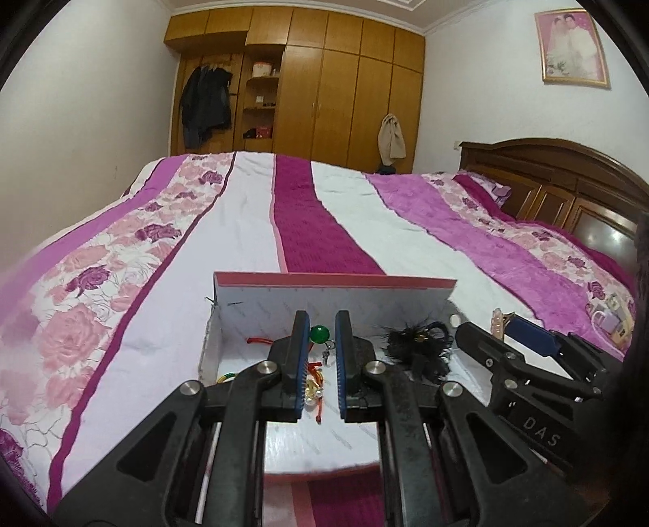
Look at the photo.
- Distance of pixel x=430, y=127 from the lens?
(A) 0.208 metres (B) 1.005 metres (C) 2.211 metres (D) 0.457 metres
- C
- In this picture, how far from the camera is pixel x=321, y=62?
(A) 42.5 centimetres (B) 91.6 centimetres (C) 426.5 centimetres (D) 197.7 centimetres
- D
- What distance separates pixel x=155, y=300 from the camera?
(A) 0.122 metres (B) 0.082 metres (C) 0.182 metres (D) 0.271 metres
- D
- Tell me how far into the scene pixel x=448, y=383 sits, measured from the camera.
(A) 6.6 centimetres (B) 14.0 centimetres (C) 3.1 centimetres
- A
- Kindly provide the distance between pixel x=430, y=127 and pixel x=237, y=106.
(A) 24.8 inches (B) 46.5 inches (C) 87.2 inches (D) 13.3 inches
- C
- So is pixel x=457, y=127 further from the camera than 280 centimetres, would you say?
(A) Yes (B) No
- B
